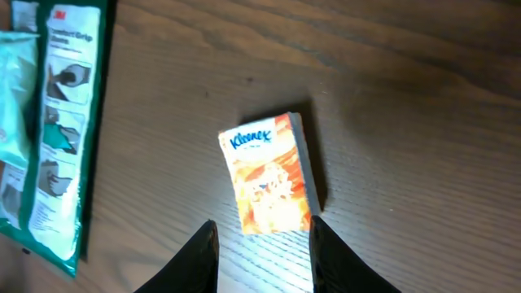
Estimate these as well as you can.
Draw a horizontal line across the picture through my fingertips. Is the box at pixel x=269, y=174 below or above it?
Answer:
above
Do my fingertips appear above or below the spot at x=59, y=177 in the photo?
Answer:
below
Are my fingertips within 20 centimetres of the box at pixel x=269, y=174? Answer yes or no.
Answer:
yes
